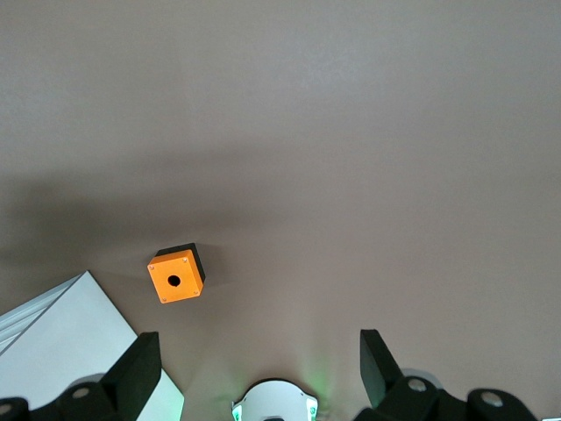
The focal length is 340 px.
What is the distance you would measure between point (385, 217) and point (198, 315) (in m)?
0.41

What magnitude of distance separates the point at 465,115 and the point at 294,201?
329 mm

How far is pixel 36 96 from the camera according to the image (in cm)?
54.0

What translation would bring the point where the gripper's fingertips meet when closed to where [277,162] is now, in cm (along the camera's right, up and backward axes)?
(0.2, 14.5, -42.4)

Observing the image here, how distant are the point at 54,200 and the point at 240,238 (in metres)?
0.33

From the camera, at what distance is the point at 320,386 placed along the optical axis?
746 mm

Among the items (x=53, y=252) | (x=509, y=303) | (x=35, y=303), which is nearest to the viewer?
(x=35, y=303)

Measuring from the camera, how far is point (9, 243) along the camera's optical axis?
0.61m

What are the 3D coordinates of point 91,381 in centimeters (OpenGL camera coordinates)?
(-6.5, -5.7, -11.4)

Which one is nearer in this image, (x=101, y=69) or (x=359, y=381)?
(x=101, y=69)

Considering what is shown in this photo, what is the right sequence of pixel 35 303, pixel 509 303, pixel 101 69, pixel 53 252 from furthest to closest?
1. pixel 509 303
2. pixel 53 252
3. pixel 35 303
4. pixel 101 69

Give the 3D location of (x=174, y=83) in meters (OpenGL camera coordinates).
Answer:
(-0.173, 0.206, -0.542)

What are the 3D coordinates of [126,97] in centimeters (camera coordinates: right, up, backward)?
(-25.3, 18.5, -54.6)

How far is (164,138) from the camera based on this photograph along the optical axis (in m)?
0.57

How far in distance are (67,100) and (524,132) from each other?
30.48 inches

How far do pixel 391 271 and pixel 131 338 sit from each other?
520mm

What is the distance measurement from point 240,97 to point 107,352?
48.4cm

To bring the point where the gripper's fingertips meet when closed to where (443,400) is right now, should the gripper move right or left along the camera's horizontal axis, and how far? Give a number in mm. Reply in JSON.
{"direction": "right", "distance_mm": 59}

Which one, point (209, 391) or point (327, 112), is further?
point (209, 391)

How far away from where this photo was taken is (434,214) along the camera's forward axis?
0.63 m

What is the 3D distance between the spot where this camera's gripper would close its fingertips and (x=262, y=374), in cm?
63.8

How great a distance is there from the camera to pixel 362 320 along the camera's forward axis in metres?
0.69

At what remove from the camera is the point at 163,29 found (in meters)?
0.52

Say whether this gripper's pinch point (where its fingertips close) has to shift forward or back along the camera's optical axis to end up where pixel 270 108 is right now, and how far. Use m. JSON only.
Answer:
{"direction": "forward", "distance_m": 0.396}

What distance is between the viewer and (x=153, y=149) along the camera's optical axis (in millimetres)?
573

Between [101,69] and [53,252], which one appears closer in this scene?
[101,69]

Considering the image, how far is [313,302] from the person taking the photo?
67.8 cm
